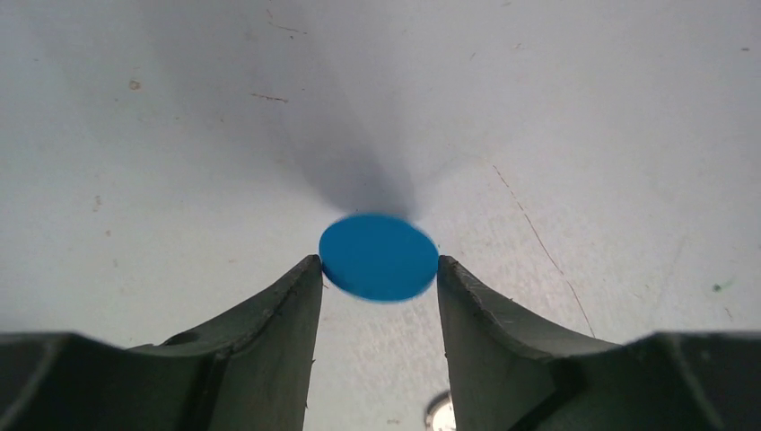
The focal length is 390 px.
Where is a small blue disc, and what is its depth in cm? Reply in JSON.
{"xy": [379, 256], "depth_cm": 15.5}
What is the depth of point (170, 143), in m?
0.17
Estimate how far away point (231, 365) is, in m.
0.06
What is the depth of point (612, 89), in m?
0.17
